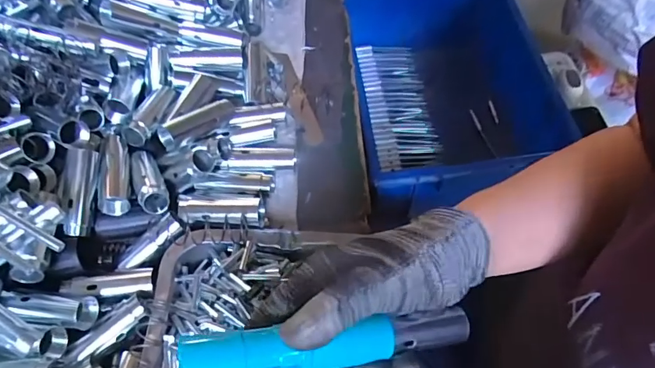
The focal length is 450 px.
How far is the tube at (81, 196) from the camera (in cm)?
36.0
